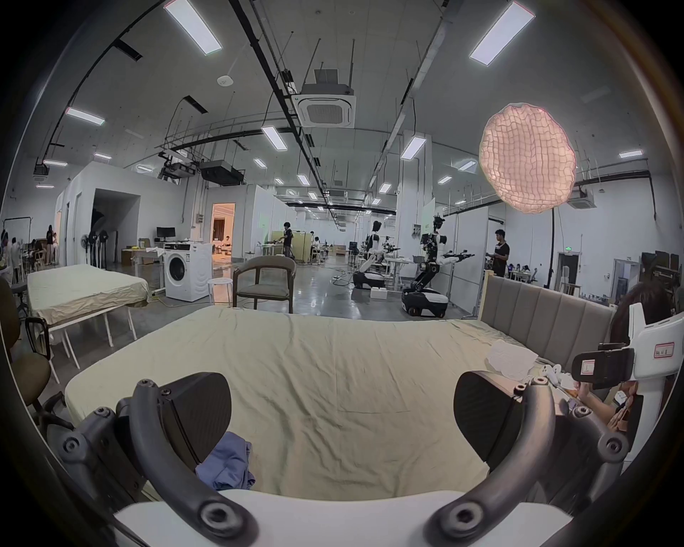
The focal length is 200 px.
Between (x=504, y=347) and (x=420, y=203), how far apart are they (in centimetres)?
631.4

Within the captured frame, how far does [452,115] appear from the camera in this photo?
406.5cm

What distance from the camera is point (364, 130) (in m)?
5.861

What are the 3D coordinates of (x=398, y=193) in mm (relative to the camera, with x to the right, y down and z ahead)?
(1922, -2757, 6398)

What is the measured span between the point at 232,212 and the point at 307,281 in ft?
15.779

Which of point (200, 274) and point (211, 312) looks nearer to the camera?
point (211, 312)

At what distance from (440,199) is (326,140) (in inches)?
234.40

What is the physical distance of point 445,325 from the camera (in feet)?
3.986

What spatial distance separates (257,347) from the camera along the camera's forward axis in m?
0.789

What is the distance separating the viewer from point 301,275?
5759 millimetres

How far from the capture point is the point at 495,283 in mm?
1163

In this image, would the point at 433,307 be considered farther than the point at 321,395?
Yes

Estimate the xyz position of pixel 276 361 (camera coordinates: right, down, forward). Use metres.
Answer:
(-0.254, 0.337, 0.705)

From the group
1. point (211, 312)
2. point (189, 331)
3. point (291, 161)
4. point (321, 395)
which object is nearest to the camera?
point (321, 395)

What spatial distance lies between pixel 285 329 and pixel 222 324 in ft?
1.163

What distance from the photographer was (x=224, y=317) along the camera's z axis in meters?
1.059

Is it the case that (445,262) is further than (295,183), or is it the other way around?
(295,183)

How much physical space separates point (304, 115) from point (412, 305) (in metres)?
3.766

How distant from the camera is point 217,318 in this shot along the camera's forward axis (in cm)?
102.9

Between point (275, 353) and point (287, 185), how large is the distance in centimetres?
865.1

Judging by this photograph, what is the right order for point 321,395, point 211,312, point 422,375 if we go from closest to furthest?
point 321,395
point 422,375
point 211,312

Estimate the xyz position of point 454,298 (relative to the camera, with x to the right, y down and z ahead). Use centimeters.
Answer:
(213.5, 46.4, 348.5)

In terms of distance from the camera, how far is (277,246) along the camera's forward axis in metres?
7.365
